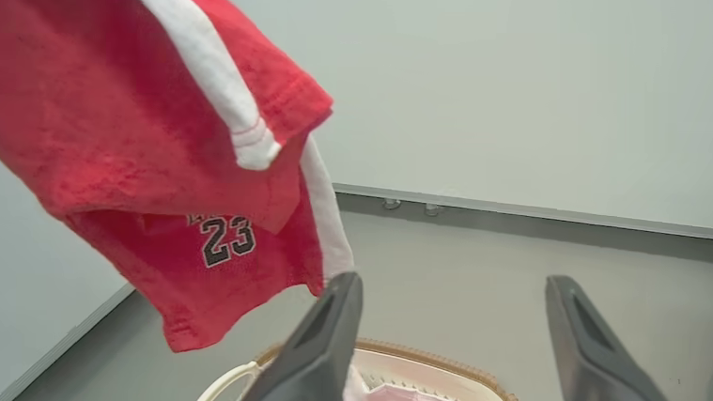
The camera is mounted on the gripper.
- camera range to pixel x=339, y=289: 10.4 cm
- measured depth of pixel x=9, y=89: 16.7 cm
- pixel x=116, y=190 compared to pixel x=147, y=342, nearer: Pixel x=116, y=190
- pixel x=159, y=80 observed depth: 18.1 cm
